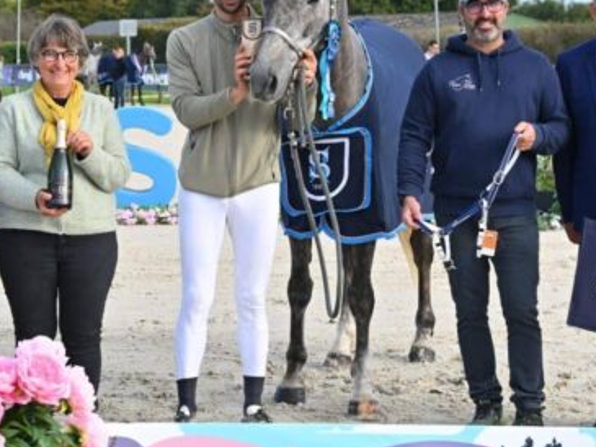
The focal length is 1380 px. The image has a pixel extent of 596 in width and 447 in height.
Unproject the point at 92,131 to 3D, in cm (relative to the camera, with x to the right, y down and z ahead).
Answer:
(-83, -37, 557)

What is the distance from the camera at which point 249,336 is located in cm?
589

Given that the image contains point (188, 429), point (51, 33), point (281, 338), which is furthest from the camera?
point (281, 338)

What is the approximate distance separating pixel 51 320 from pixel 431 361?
9.53 ft

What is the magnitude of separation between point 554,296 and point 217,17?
477 cm

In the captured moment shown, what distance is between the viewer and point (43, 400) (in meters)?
3.96

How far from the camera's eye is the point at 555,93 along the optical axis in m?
5.76

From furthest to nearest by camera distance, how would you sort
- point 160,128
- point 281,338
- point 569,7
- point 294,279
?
point 569,7 → point 160,128 → point 281,338 → point 294,279

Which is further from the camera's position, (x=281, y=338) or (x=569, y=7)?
(x=569, y=7)

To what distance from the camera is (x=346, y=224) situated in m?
6.37

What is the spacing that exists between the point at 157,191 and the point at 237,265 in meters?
7.81

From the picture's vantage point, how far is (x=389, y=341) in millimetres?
8487

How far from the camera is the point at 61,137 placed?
5350 mm

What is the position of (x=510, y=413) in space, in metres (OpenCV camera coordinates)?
(1.00, 0.90, 6.52)

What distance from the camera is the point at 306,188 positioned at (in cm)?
635

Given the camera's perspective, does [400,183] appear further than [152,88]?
No

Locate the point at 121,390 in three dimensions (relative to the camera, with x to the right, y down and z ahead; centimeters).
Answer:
(-89, 85, 700)

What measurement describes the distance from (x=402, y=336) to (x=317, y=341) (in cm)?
59

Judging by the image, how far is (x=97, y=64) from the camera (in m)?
31.0

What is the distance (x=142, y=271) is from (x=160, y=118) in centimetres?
278

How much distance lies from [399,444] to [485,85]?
1.95 metres

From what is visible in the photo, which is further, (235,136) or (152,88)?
(152,88)

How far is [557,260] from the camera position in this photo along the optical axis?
11539mm
